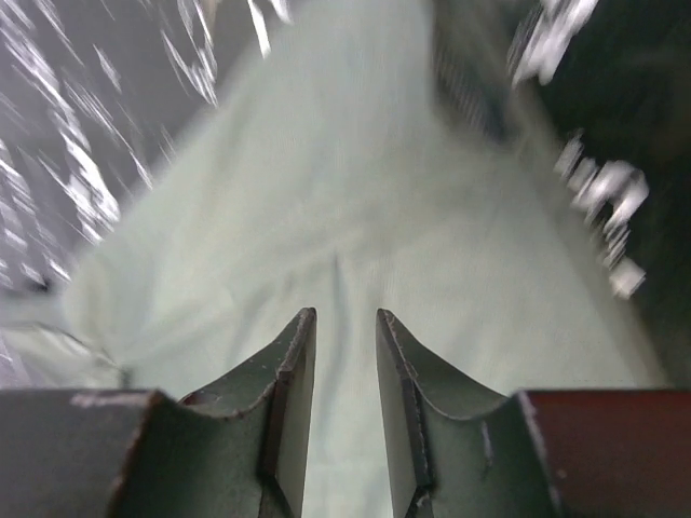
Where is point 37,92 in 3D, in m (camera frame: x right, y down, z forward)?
(-0.235, -0.129, 0.314)

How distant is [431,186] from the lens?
7.04 inches

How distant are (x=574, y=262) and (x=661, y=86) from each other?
0.207 ft

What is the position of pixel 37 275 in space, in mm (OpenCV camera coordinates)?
(-317, 12, 424)

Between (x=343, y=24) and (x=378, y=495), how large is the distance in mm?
261

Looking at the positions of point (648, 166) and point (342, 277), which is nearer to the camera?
point (648, 166)

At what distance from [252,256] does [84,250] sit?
0.645 ft

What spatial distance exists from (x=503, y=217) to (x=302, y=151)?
10.0cm

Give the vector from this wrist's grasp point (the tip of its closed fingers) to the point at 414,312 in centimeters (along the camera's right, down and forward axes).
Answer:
(3.3, 0.4, 5.5)

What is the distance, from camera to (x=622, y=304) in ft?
0.51

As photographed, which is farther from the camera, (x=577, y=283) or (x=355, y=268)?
(x=355, y=268)

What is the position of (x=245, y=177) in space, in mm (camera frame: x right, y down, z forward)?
(-57, -47, 232)

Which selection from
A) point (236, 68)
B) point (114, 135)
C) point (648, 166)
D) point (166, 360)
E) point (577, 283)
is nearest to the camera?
point (648, 166)

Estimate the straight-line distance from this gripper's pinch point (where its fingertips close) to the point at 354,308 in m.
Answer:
0.07

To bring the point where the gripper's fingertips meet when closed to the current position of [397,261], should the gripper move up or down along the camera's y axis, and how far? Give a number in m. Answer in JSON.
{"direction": "up", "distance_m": 0.020}

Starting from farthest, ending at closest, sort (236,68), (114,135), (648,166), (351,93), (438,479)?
(114,135)
(236,68)
(351,93)
(648,166)
(438,479)

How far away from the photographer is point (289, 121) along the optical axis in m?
0.20

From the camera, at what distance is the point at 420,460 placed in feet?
0.20

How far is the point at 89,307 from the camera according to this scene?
0.39 m

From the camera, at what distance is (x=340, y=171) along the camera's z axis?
19.9 cm

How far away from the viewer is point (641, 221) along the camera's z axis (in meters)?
0.14

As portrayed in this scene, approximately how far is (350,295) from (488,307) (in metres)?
0.07

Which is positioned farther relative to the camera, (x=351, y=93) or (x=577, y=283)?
(x=351, y=93)

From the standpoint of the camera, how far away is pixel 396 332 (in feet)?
0.39

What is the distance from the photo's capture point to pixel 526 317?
176mm

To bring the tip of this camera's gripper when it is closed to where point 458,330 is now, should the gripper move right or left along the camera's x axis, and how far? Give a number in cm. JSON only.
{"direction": "right", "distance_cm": 5.2}

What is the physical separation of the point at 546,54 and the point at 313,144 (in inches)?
4.11
